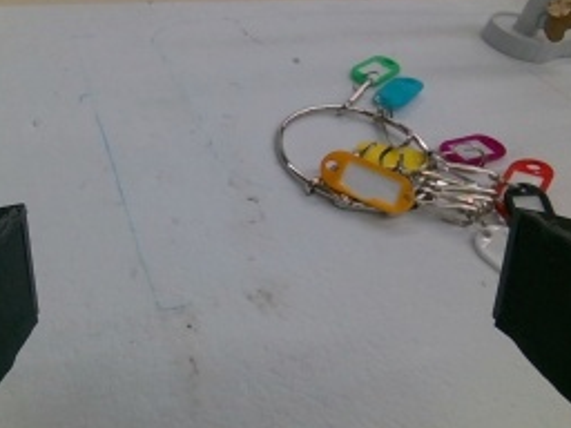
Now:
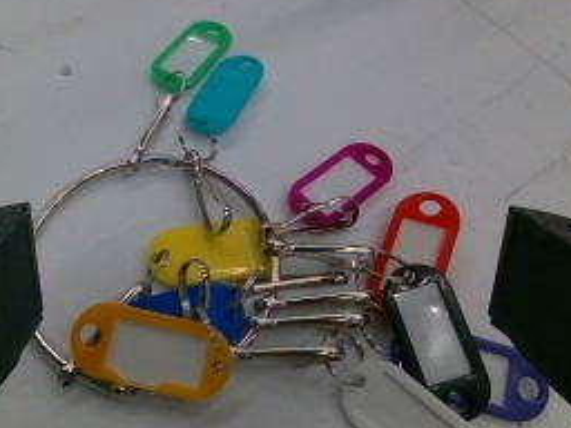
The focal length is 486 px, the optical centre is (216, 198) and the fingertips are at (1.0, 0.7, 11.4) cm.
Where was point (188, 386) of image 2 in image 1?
[387, 203]
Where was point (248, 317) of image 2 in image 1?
[419, 188]
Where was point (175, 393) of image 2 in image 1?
[378, 205]
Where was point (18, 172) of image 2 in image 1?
[270, 98]
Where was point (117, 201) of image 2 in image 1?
[332, 125]
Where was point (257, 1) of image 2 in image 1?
[415, 56]
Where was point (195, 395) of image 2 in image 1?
[391, 209]
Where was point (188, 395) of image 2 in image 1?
[387, 208]
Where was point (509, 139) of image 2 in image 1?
out of view
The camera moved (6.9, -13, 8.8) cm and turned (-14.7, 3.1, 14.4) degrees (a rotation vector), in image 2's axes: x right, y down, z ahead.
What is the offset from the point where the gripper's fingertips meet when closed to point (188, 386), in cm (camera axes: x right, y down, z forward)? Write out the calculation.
Match in image 1: (387, 203)
Lens distortion: small
Corrected for the turn = (387, 203) rotated by (14.7, -3.1, -14.4) degrees = (344, 37)
Shift in y = 37 - 386 = -349 px
Pixels from centre = 37 - 198 = -161 px
Depth = (focal length × move down - pixels from centre × move ahead) / shift = (486 × (-13) - (-161) × 8.8) / (-349) = (-6318 - (-1416.8)) / (-349) = -4901.2 / (-349) = 14.0 cm
Right of the camera = (x - centre x) × depth / focal length = (188 - 216) × 14.0 / 486 = -0.8 cm
Down from the camera = (y - centre y) × depth / focal length = (386 - 198) × 14.0 / 486 = 5.4 cm
From the fingertips = (right, down, depth) - fingertips = (-0.8, 5.4, 14.0) - (1.0, 0.7, 11.4) = (-1.8, 4.7, 2.6) cm
Between the fingers? no
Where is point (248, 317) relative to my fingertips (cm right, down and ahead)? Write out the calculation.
Match in image 1: (419, 188)
Lens distortion: small
Corrected for the turn = (419, 188) rotated by (14.7, -3.1, -14.4) degrees = (374, 13)
Shift in y = 13 - 317 = -304 px
Pixels from centre = 13 - 198 = -185 px
Depth = (focal length × move down - pixels from centre × move ahead) / shift = (486 × (-13) - (-185) × 8.8) / (-304) = (-6318 - (-1628)) / (-304) = -4690 / (-304) = 15.4 cm
Right of the camera = (x - centre x) × depth / focal length = (248 - 216) × 15.4 / 486 = 1.0 cm
Down from the camera = (y - centre y) × depth / focal length = (317 - 198) × 15.4 / 486 = 3.8 cm
From the fingertips = (right, down, depth) - fingertips = (1.0, 3.8, 15.4) - (1.0, 0.7, 11.4) = (0.0, 3.1, 4.0) cm
Between the fingers? no
